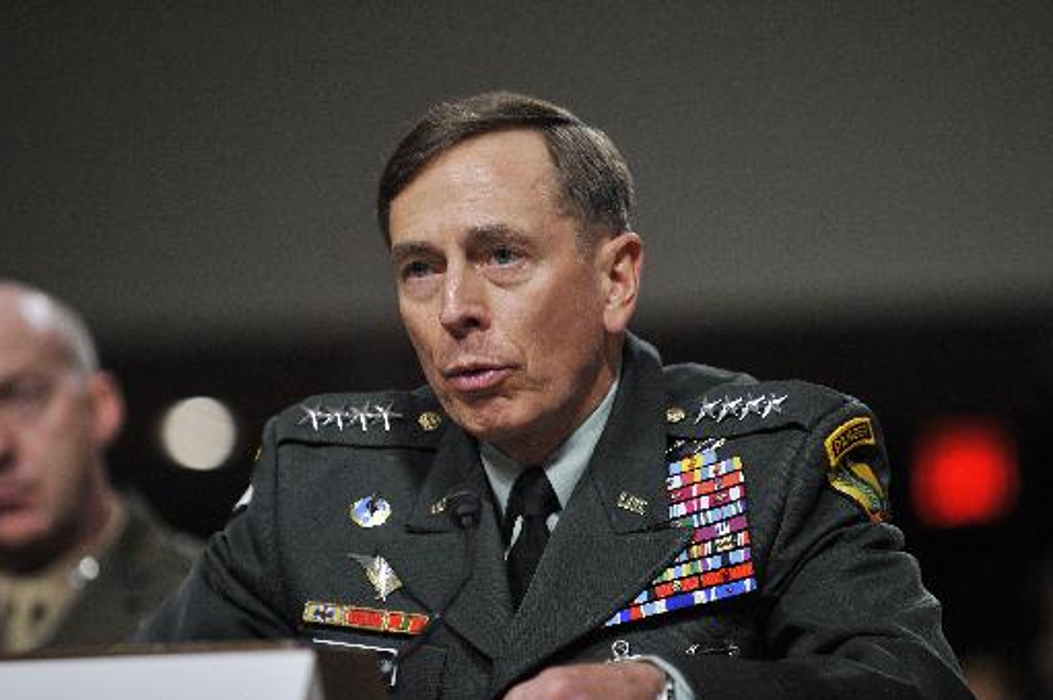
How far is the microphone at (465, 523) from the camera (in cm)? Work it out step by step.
Edges: (462, 489), (393, 690)
True size across the view ~ 14.0 cm
Apparent size = sqrt((462 - 393)**2 + (690 - 489)**2) = 213 px
Focal length ~ 6420 px
Depth = focal length * true size / apparent size = 6420 * 14.0 / 213 = 422.0 cm
